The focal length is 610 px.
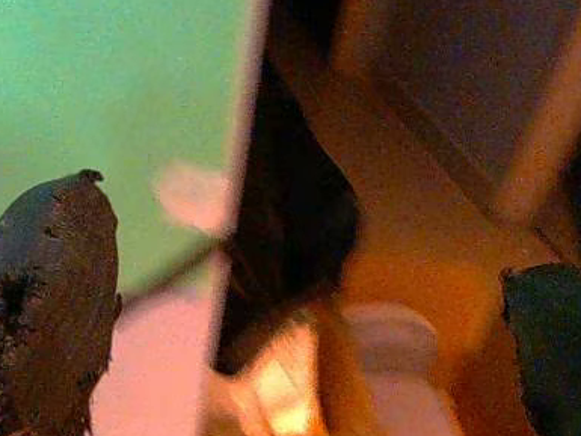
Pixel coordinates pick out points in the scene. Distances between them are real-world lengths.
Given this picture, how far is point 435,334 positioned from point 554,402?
0.851 m

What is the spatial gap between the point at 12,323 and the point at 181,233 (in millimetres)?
296

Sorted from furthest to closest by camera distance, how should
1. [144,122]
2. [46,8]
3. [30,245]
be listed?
[144,122]
[46,8]
[30,245]

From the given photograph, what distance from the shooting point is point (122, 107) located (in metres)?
0.302

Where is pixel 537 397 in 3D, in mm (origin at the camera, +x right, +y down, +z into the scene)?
(37, 27, 92)

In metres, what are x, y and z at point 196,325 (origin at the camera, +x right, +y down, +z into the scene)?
(-0.064, 0.072, 0.404)

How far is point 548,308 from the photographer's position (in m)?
0.087

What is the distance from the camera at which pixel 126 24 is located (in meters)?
0.279

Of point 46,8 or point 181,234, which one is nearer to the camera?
point 46,8

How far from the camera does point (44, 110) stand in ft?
0.957

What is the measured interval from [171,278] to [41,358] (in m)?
0.314

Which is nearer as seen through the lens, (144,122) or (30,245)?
(30,245)

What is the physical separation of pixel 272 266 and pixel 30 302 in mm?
425

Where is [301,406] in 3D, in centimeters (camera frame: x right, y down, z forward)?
(1.2, 24.2, 77.3)

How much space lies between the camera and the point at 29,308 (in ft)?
0.205

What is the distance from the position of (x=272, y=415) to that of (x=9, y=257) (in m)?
0.720

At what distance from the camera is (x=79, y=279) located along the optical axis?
0.243 ft

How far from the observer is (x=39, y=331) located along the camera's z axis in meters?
0.063

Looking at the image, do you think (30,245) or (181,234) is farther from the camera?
(181,234)

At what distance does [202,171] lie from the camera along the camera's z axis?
0.335 m

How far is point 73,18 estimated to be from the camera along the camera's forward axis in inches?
10.67

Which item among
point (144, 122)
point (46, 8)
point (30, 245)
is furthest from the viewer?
point (144, 122)

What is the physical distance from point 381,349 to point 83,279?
0.832 m
